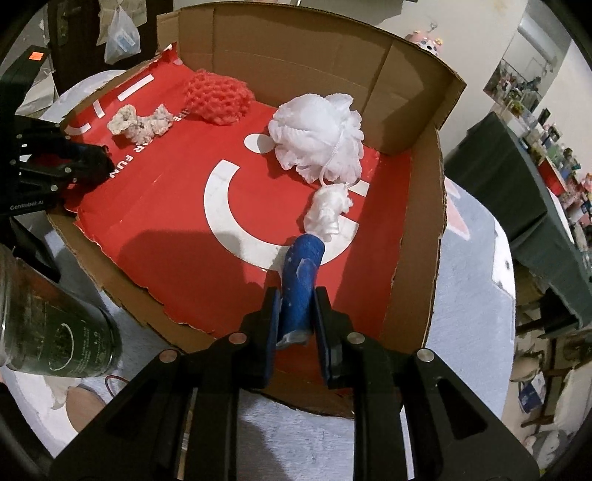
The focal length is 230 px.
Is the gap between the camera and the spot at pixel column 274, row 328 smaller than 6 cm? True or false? false
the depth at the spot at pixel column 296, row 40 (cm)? I'd say 17.6 cm.
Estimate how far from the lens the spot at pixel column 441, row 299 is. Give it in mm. Around 173 mm.
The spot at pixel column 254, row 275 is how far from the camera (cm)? The spot at pixel column 254, row 275 sits about 15.5 cm away.
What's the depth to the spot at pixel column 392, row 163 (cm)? Maybe 23.6 cm.
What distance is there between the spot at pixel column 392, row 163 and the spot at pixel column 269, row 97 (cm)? Straight line: 17.1 cm.
